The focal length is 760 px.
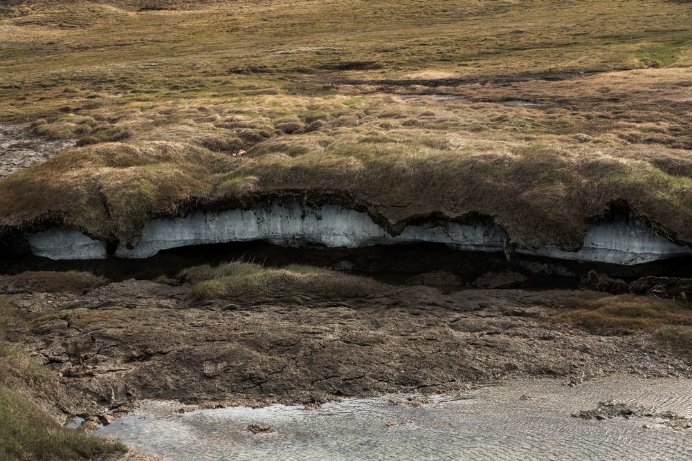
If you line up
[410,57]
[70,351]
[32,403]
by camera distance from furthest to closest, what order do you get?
[410,57]
[70,351]
[32,403]

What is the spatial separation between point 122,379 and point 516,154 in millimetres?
15208

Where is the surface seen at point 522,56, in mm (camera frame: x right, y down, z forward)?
(14415, -14274, 62156)

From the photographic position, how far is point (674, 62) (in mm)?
53344

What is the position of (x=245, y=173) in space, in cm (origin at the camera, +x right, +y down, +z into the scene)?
(-371, -209, 2795)

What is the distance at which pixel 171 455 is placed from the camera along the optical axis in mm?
14641

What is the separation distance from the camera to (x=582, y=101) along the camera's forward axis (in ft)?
132

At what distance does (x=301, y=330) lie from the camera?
19.2 m

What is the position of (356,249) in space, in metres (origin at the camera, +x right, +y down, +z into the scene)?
(0.36, 0.62, 25.22)

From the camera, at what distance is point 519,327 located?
19172 mm

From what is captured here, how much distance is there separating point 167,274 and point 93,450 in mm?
10752

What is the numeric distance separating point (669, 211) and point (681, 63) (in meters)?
34.6

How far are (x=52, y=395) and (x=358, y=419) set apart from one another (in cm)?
680

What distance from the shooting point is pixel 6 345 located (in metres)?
18.7

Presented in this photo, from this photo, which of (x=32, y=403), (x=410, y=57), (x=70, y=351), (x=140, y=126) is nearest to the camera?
(x=32, y=403)

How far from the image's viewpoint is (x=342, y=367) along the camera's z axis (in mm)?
17578

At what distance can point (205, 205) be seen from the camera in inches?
1032

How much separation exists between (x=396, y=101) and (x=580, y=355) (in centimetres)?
2758

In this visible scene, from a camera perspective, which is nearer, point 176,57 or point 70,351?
point 70,351

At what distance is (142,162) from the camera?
29812 mm

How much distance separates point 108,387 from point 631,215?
1487 centimetres

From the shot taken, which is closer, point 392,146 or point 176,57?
point 392,146

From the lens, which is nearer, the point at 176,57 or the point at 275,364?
the point at 275,364
